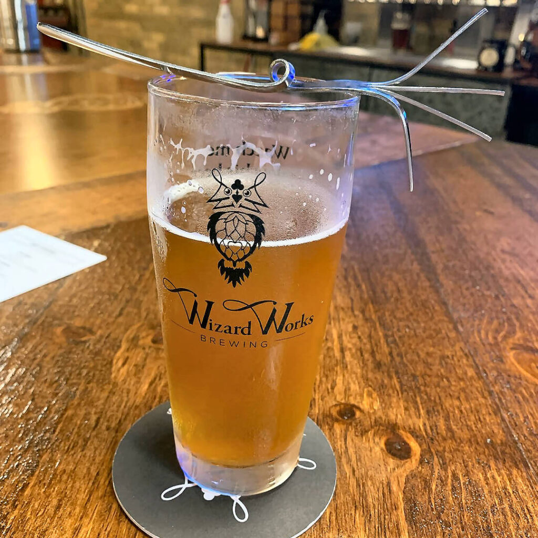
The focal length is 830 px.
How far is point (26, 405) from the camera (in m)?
0.40
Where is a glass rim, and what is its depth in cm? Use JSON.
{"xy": [296, 106], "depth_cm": 30.7}
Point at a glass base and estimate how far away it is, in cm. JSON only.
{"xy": [238, 474], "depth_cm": 36.8}
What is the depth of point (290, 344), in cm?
34.2
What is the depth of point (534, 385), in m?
0.44
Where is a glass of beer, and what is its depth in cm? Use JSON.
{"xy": [244, 266], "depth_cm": 31.9}
